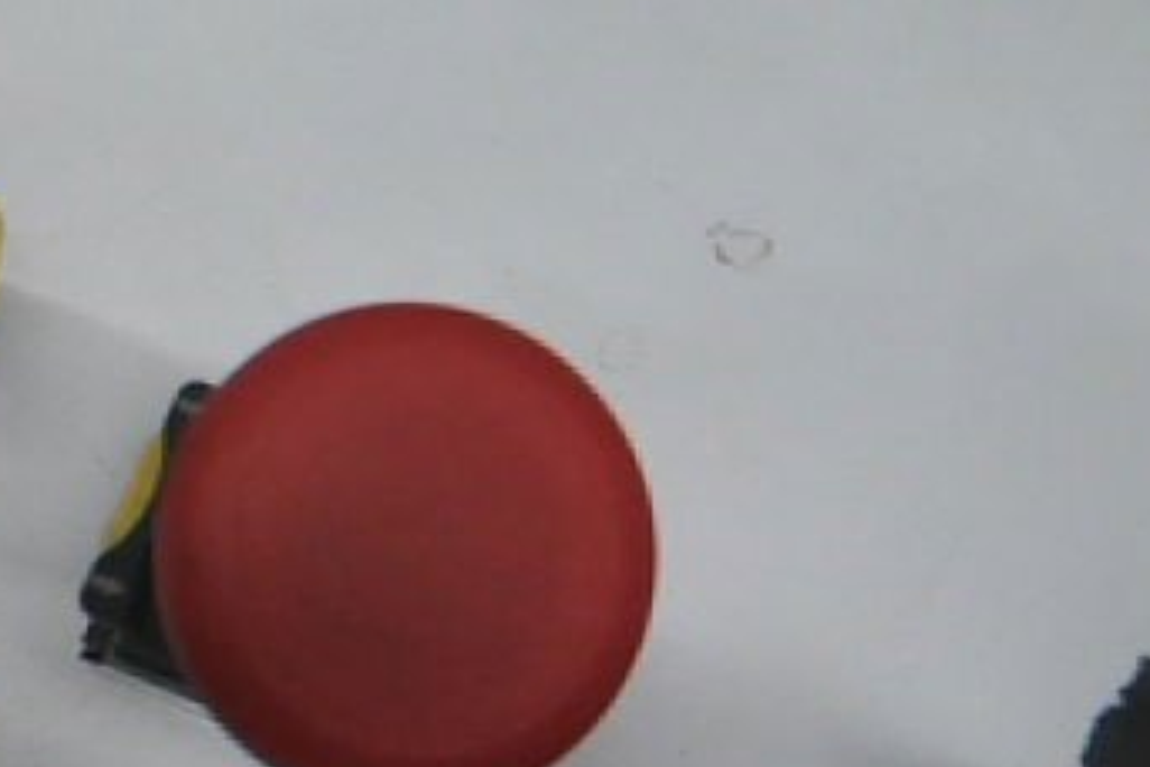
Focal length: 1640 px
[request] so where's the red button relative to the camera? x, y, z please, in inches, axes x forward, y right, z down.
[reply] (4.8, -0.4, 0.4)
